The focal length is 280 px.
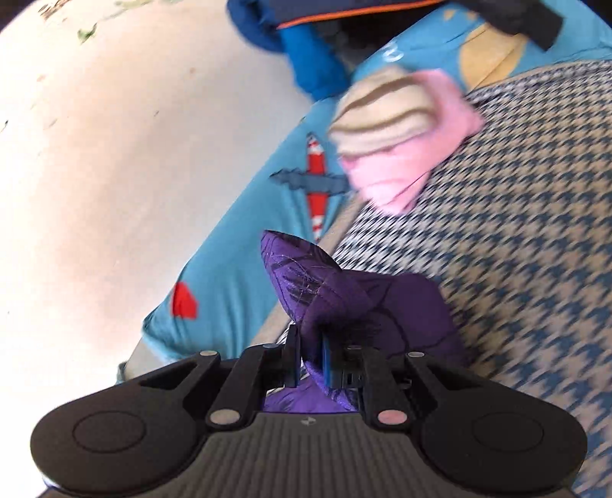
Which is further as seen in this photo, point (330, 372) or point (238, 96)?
point (238, 96)

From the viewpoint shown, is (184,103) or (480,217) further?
(184,103)

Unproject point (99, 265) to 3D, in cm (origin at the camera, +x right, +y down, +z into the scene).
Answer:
(-40.1, 0.0, 44.3)

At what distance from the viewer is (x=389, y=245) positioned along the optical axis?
0.33 m

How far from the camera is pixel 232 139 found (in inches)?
20.97

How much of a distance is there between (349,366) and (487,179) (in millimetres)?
274

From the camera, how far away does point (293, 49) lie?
431 mm

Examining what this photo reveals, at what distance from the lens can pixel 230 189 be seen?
537 millimetres

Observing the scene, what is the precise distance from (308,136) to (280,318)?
334mm

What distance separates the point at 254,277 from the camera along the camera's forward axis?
456 mm

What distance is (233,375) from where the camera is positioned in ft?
0.24

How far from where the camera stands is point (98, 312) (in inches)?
17.44

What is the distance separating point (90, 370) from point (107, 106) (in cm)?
55.1

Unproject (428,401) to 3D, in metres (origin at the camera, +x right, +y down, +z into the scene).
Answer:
(0.031, 0.034, 0.062)

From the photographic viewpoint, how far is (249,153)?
54.8cm

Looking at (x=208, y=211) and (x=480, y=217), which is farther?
(x=208, y=211)

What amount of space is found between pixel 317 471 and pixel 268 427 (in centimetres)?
1.6

